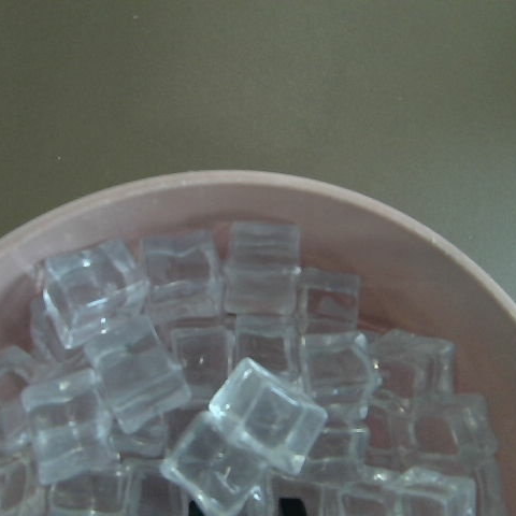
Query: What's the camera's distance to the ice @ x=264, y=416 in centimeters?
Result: 15.4 centimetres
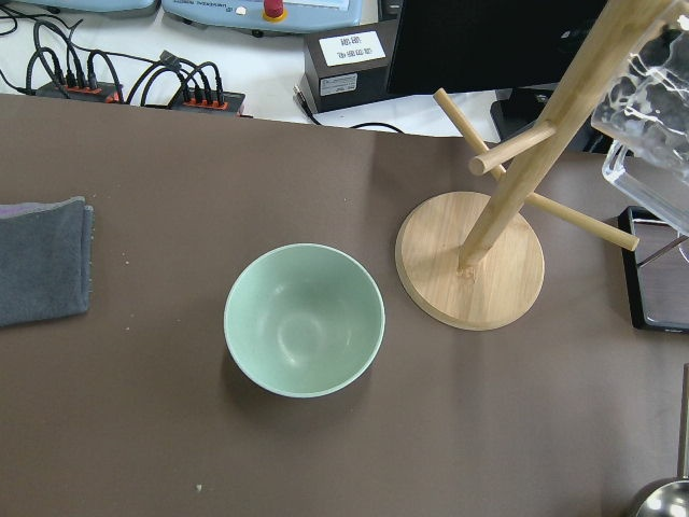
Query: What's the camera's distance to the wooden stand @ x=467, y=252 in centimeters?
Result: 47.3 centimetres
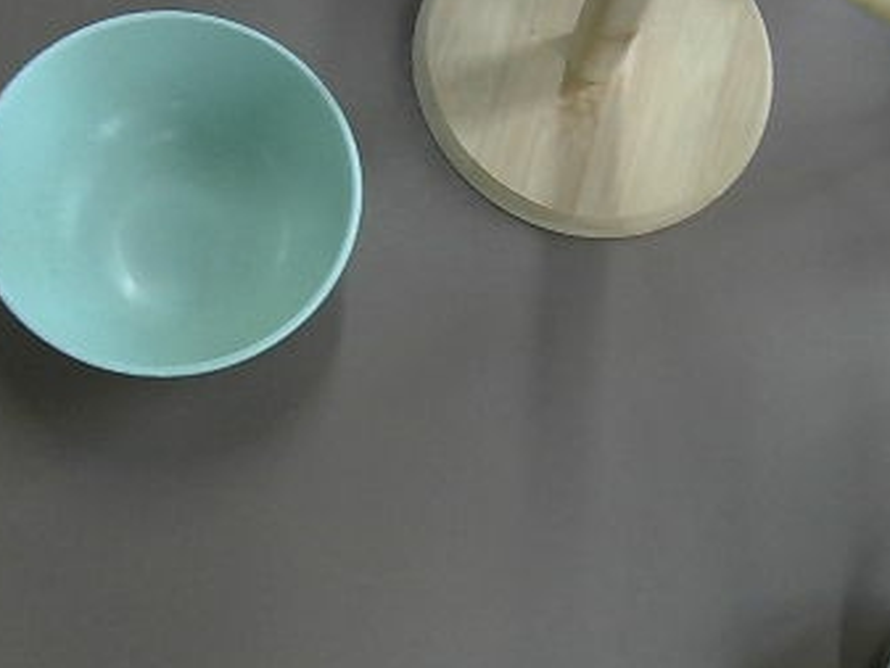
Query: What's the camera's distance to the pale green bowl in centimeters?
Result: 47.2 centimetres
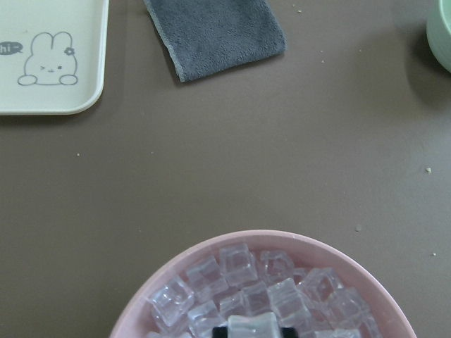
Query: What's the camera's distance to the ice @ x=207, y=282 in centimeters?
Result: 23.8 centimetres
